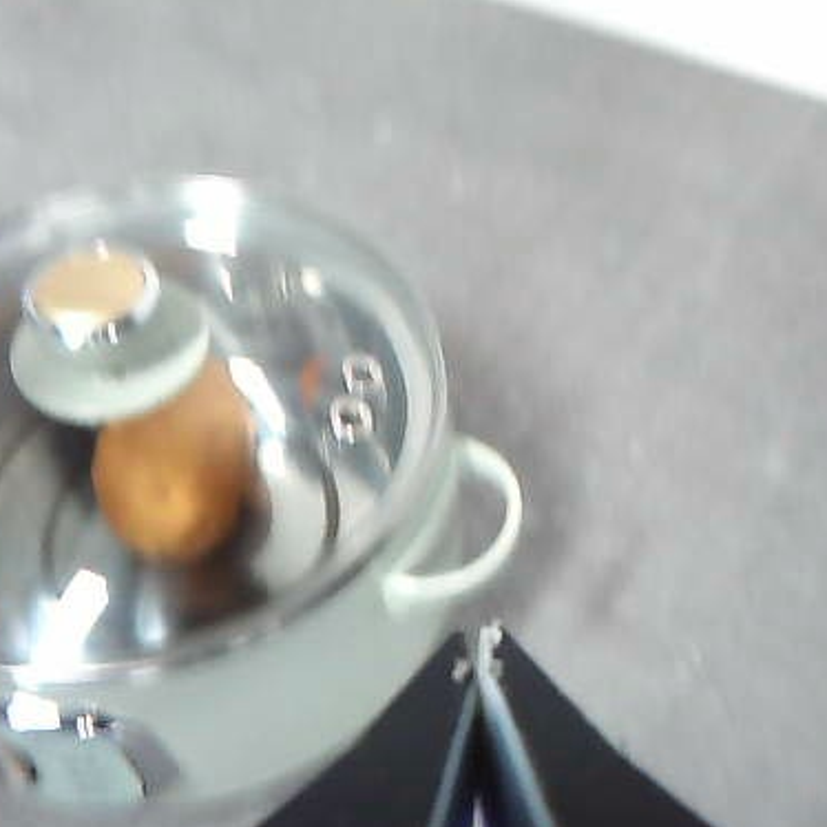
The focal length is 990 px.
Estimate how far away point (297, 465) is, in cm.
50.4
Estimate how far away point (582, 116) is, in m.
0.72
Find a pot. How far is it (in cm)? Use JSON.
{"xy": [71, 666], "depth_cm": 32.4}
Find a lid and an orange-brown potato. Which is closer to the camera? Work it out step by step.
Lid: pixel (264, 399), depth ≈ 49.1 cm
Orange-brown potato: pixel (175, 467), depth ≈ 41.0 cm
Comparison: 41.0 < 49.1
Answer: orange-brown potato
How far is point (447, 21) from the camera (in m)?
0.80
